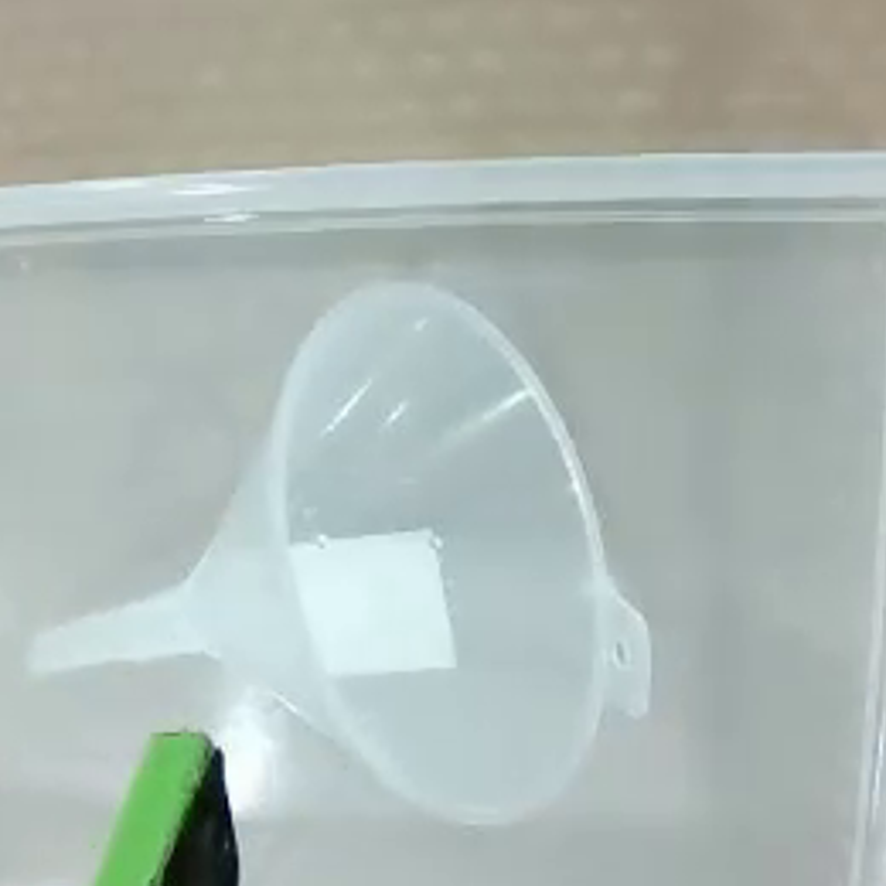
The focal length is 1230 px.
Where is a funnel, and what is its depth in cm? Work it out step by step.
Position in the image: (434, 587)
Edge pixels: (242, 479), (570, 772)
Apparent size = sqrt((570 - 242)**2 + (772 - 479)**2) = 440 px
Physical size ~ 10.5 cm
Distance = focal length * physical size / apparent size = 1230 * 10.5 / 440 = 29.4 cm
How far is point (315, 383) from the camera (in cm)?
27.3
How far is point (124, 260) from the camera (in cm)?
27.0
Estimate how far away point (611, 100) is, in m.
0.251
